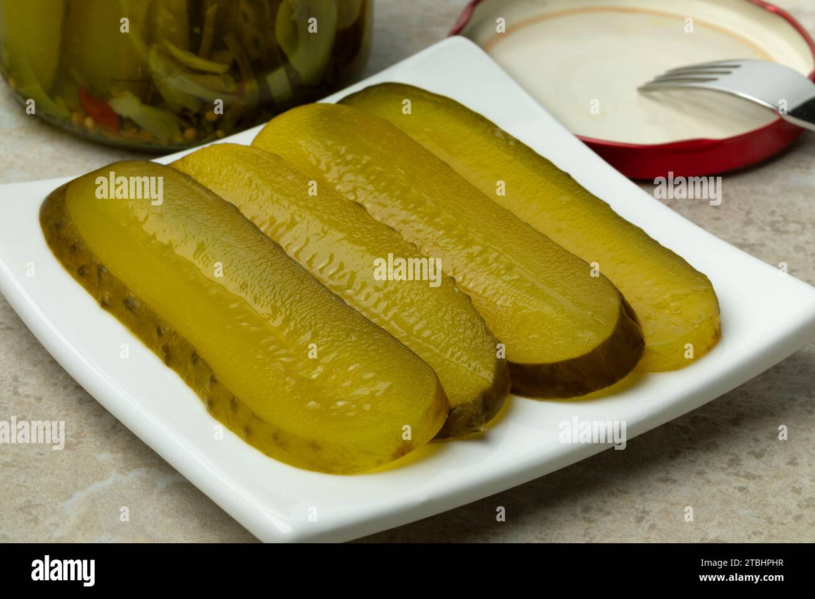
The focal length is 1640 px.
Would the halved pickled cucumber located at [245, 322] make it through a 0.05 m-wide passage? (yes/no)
yes
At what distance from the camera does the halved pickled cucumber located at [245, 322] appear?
0.339 m
